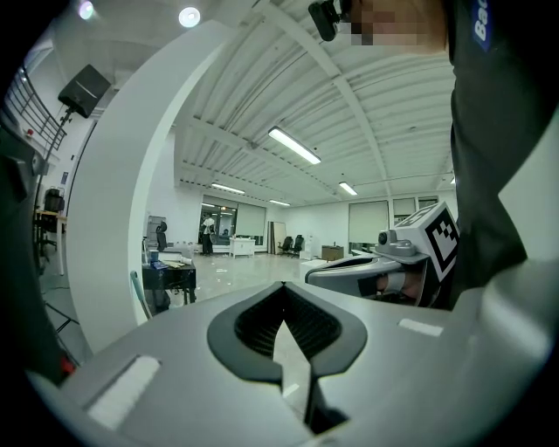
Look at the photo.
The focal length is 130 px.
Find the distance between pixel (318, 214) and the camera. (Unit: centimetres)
around 550.0 cm
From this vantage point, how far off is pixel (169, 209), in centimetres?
around 419.4 cm
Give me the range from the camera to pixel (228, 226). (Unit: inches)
around 203.0 in
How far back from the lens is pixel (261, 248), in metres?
around 5.601 m
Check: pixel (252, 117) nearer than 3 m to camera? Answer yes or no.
yes
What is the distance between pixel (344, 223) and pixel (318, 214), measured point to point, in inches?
around 45.4 in
